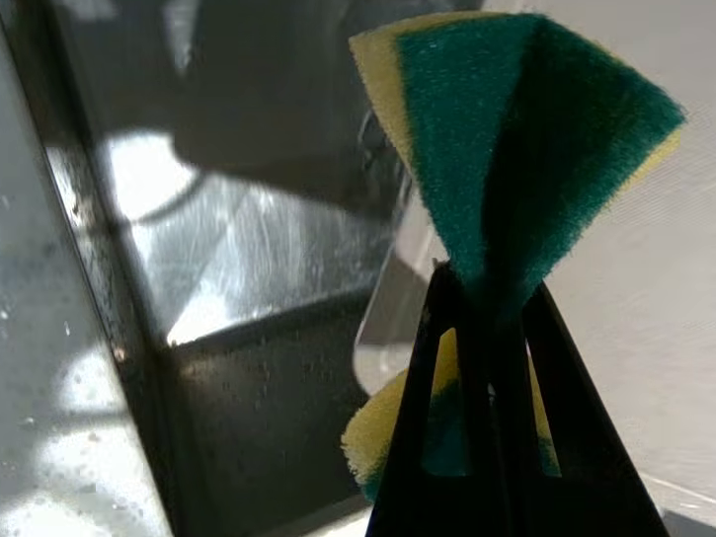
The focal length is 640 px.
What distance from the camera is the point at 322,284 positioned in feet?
1.581

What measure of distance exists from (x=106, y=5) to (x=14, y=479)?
28.3 centimetres

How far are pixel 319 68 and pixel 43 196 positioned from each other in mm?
280

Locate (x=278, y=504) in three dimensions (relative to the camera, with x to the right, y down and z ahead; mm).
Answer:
(-36, 107, 289)

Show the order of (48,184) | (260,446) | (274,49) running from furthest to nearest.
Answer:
(274,49) > (260,446) > (48,184)

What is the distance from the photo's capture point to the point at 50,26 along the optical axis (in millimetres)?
387

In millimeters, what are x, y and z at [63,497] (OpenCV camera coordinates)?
(-99, 78, 224)

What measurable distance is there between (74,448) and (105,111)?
0.244m

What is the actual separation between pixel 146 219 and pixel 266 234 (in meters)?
0.078

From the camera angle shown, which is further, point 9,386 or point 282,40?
point 282,40

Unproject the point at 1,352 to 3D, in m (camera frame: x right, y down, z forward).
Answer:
(-0.109, 0.026, 0.209)

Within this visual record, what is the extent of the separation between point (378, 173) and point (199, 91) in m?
0.136

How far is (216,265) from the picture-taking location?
450 mm

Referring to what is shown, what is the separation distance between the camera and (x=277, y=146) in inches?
17.74

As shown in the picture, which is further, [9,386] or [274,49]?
[274,49]

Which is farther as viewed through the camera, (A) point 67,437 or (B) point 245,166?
(B) point 245,166

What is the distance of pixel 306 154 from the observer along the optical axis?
46.0 cm

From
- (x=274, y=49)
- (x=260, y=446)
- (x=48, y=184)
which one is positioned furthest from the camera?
(x=274, y=49)

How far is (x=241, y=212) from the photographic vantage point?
0.450 meters

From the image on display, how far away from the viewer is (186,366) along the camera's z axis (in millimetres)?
435

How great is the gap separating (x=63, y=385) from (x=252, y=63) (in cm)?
27.5

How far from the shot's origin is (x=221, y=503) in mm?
294

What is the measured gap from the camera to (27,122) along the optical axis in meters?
0.202
